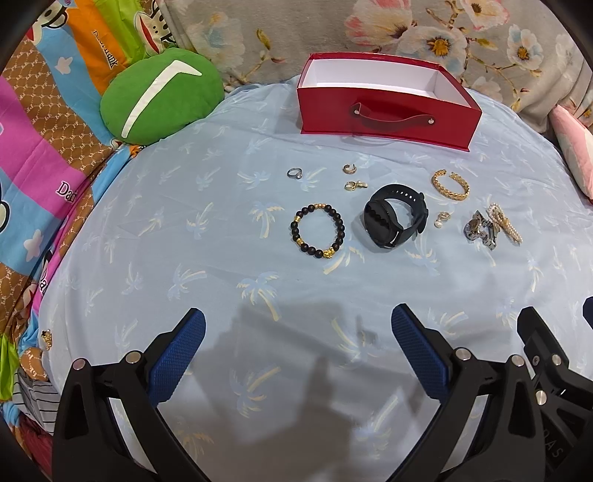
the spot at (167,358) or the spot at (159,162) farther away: The spot at (159,162)
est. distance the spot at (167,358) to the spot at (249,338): 122 mm
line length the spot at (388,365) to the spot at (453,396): 127 mm
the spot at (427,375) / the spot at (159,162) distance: 521 mm
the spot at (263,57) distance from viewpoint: 483 mm
